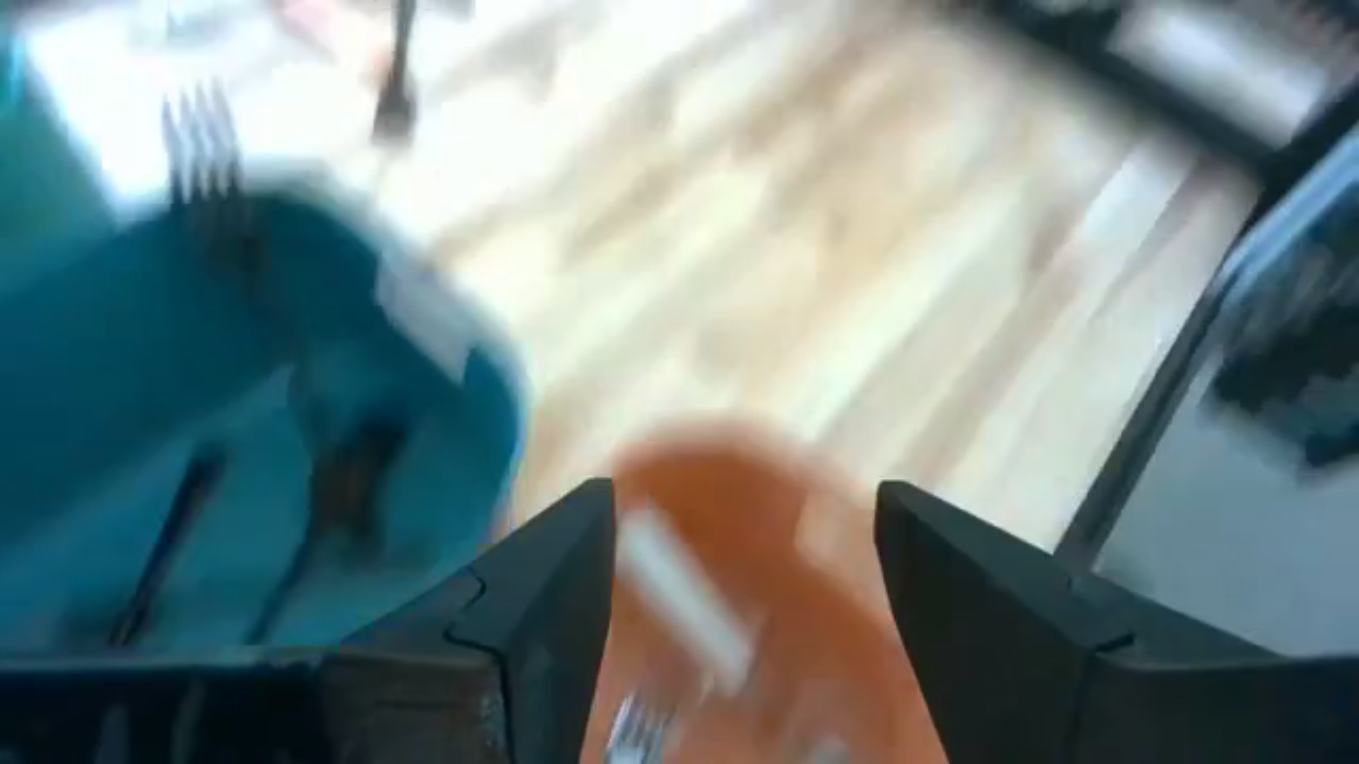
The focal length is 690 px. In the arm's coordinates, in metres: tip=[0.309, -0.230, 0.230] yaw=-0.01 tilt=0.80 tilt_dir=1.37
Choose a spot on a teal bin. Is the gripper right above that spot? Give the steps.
Teal bin: pixel (149, 368)
Going straight down, the gripper lands at: (615, 639)
Offset right in the picture ≈ -0.216 m
Offset up in the picture ≈ 0.107 m
Picture right, in the arm's axes = (cos(yaw), sin(yaw)) = (cos(-0.01), sin(-0.01)) = (1.000, -0.010)
Picture up, in the arm's axes = (-sin(yaw), cos(yaw)) = (0.010, 1.000)
Move = offset right × picture right + offset up × picture up = -0.216 × (1.000, -0.010) + 0.107 × (0.010, 1.000) = (-0.215, 0.109) m
New position = tip + move = (0.309, -0.230) + (-0.215, 0.109) = (0.094, -0.121) m
Length of the move = √((-0.215)² + 0.109²) = 0.241 m
Lined up (within 0.02 m)? 0.241 ≥ 0.02, so no
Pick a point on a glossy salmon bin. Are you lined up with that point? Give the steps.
Glossy salmon bin: pixel (761, 518)
Going straight down, the gripper lands at: (615, 639)
Offset right in the picture ≈ 0.056 m
Offset up in the picture ≈ 0.045 m
Picture right, in the arm's axes = (cos(yaw), sin(yaw)) = (cos(-0.01), sin(-0.01)) = (1.000, -0.010)
Picture up, in the arm's axes = (-sin(yaw), cos(yaw)) = (0.010, 1.000)
Move = offset right × picture right + offset up × picture up = 0.056 × (1.000, -0.010) + 0.045 × (0.010, 1.000) = (0.056, 0.044) m
New position = tip + move = (0.309, -0.230) + (0.056, 0.044) = (0.365, -0.186) m
Length of the move = √(0.056² + 0.044²) = 0.071 m
Lined up (within 0.02 m)? 0.071 ≥ 0.02, so no
